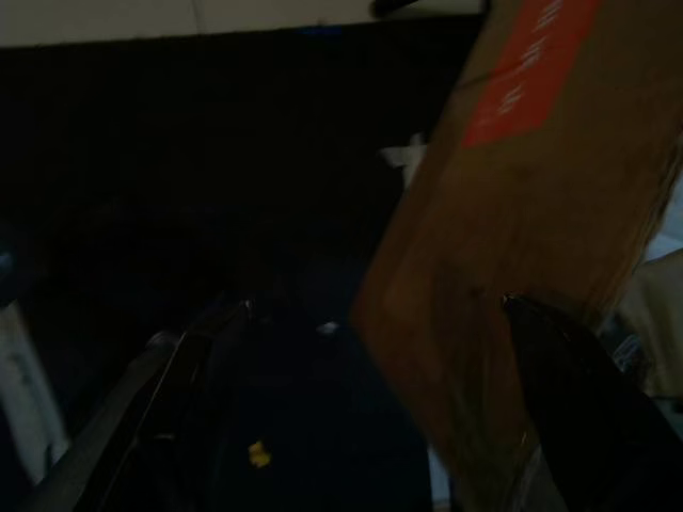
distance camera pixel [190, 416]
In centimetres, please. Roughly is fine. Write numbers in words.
seven centimetres

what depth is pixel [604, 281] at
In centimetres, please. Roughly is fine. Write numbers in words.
eleven centimetres

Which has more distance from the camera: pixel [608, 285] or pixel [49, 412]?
pixel [49, 412]

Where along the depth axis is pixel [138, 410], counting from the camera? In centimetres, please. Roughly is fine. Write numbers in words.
seven centimetres

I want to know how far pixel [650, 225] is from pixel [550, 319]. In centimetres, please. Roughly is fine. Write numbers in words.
four centimetres

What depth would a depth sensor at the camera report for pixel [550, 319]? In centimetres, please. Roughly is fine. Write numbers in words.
nine centimetres

